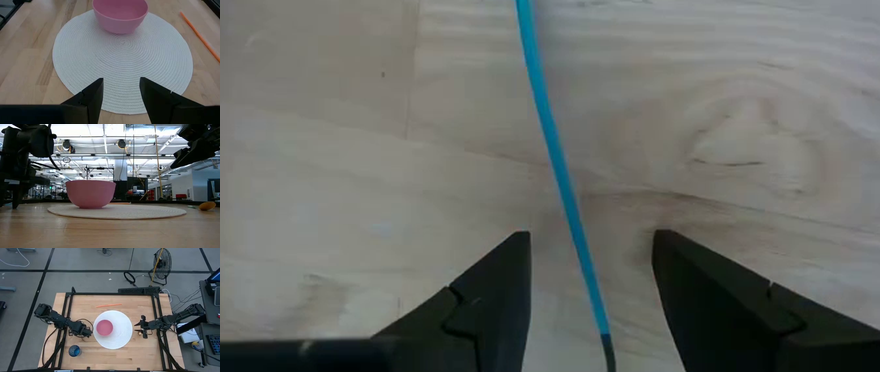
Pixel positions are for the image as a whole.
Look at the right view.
Please estimate the fingertips' distance from the thin blue stick @ 545,126.
approximately 33 mm

